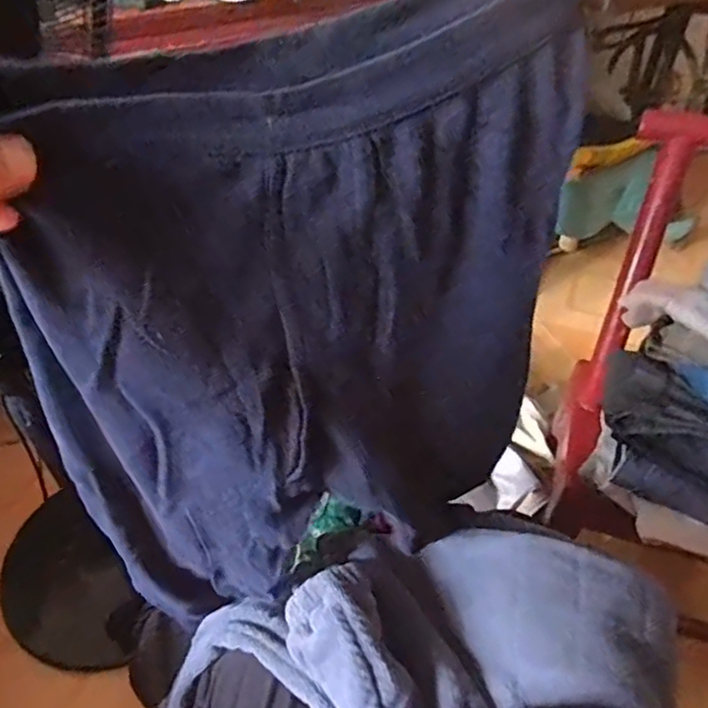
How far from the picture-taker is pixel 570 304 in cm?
157.5

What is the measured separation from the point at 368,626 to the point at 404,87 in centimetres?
40.1

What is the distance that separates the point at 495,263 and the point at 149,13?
0.646m

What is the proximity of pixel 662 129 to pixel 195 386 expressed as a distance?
754 millimetres

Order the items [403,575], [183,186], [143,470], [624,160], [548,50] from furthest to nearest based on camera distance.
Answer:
[624,160] > [403,575] > [143,470] > [548,50] > [183,186]

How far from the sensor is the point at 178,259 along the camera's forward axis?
0.337 metres

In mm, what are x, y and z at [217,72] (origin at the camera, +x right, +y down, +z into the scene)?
(-67, -137, 310)

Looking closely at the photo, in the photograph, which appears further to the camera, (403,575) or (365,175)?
(403,575)

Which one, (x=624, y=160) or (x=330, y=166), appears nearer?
(x=330, y=166)

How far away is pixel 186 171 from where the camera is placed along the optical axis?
12.51 inches

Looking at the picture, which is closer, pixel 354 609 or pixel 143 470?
pixel 143 470

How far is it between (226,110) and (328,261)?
9.7 centimetres

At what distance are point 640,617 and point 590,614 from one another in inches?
1.74

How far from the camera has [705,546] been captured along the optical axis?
758 mm

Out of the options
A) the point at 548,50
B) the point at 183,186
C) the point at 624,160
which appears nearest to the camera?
the point at 183,186

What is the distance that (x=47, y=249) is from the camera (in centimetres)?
32.1

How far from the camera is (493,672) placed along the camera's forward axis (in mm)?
529

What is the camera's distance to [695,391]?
744 mm

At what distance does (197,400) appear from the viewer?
1.263 ft

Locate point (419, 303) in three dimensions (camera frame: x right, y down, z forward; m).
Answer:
(0.040, -0.031, 0.406)

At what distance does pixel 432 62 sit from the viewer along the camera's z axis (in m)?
0.334

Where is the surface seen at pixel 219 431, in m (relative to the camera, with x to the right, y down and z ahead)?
(-0.089, 0.052, 0.405)

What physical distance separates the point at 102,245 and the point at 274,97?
0.116 m
